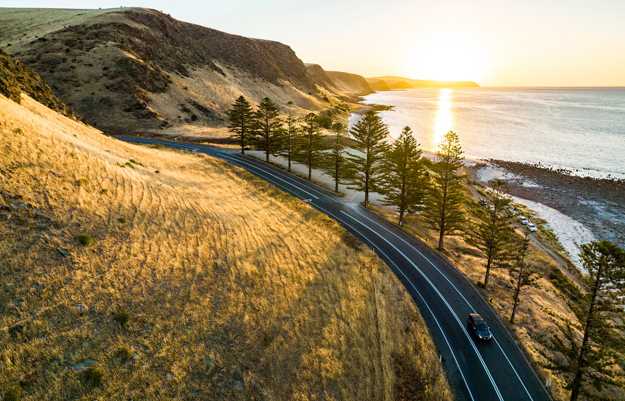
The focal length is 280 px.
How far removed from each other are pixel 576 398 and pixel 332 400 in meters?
16.9

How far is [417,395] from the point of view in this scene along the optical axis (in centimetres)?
1661

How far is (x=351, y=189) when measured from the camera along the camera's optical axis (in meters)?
46.5

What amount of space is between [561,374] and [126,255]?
33.8 metres

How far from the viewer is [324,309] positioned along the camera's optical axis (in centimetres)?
2128

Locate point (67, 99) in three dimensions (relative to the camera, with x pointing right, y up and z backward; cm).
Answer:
(-6332, 2603, -7119)

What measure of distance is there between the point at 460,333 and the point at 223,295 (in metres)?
19.4

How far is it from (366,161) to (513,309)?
90.8 feet

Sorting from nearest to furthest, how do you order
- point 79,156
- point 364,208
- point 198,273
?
point 198,273, point 79,156, point 364,208

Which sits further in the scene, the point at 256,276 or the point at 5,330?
the point at 256,276

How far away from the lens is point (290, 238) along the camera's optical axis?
3017 cm

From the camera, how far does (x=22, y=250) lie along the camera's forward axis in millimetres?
14852

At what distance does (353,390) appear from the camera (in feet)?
52.5

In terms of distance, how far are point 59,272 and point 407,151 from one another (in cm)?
3870

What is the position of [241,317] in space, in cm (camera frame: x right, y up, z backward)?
(-470, -773, -1816)

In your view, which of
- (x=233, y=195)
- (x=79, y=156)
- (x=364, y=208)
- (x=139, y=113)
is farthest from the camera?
(x=139, y=113)

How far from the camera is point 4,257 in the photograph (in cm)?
1413

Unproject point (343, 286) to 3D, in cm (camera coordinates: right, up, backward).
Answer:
(278, -762, -2439)

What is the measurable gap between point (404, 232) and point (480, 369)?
20.1 m

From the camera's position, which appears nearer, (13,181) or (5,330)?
(5,330)

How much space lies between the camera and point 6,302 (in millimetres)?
12766

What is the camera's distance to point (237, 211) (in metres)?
32.2

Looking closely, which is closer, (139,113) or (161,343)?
(161,343)
